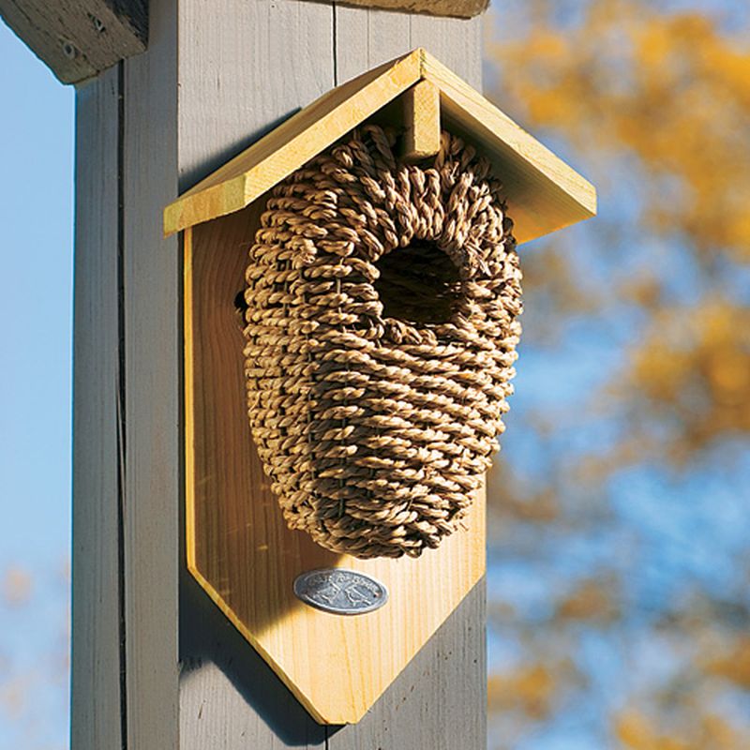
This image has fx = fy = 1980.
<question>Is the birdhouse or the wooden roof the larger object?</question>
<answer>the birdhouse</answer>
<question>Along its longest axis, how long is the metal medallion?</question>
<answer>about 4.0 cm</answer>
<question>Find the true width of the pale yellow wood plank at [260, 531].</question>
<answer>about 12.5 cm</answer>
